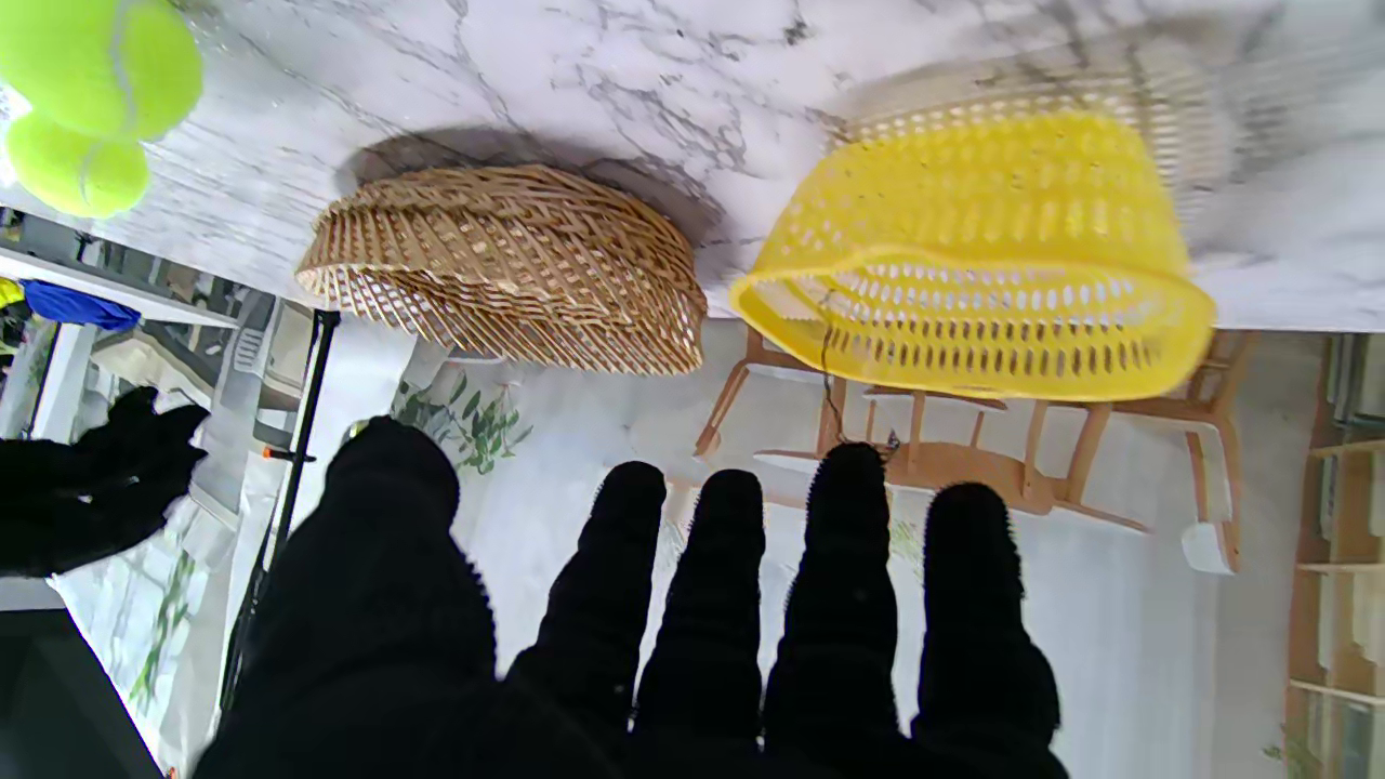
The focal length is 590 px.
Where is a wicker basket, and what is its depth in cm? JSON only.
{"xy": [512, 261], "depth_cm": 29.2}
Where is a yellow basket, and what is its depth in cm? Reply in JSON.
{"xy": [1055, 266], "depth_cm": 15.9}
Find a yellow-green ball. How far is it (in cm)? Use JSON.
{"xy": [83, 174], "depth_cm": 33.9}
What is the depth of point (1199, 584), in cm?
57.9
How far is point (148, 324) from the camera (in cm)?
226.2
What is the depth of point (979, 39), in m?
0.177
